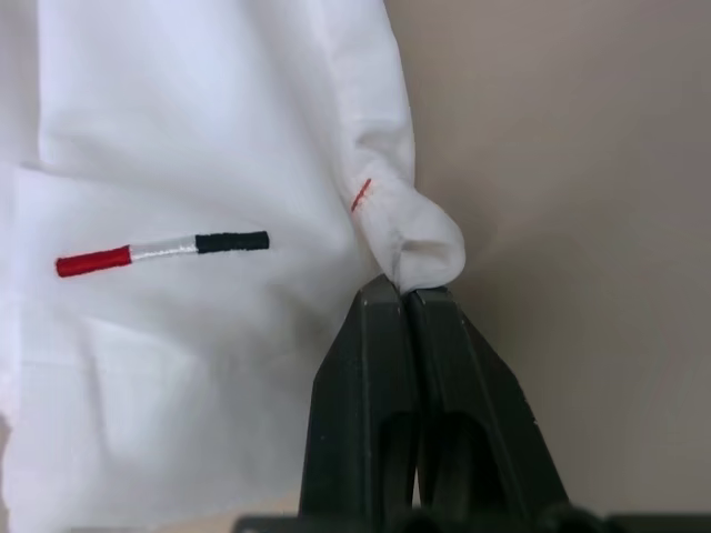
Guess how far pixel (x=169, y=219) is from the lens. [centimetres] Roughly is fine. 8
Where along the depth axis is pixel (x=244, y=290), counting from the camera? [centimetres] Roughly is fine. 9
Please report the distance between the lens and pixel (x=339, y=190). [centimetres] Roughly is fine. 9
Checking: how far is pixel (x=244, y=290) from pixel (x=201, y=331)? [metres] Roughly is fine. 0.01
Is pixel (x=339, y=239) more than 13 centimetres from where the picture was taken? No.
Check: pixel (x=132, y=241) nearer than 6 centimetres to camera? No.
